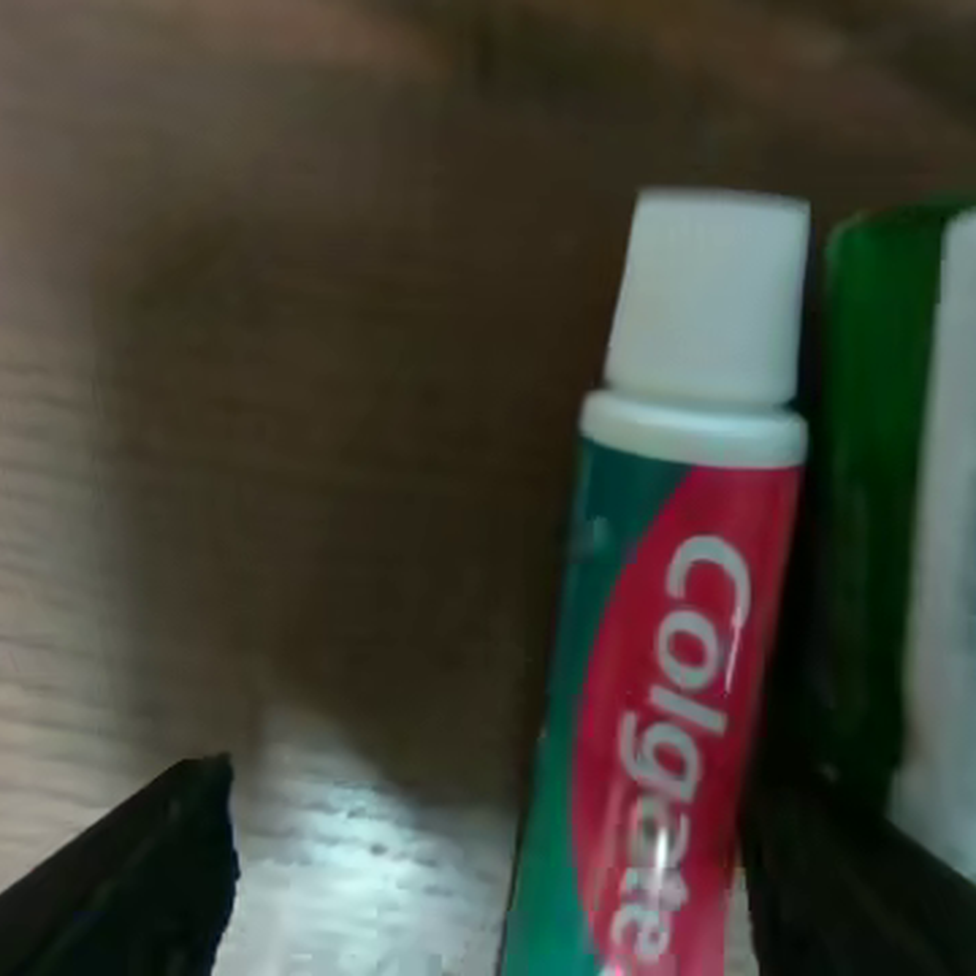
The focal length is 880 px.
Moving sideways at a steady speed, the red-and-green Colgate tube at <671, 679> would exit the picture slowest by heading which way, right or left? Left.
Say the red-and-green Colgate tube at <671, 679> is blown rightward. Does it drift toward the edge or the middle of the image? The edge.
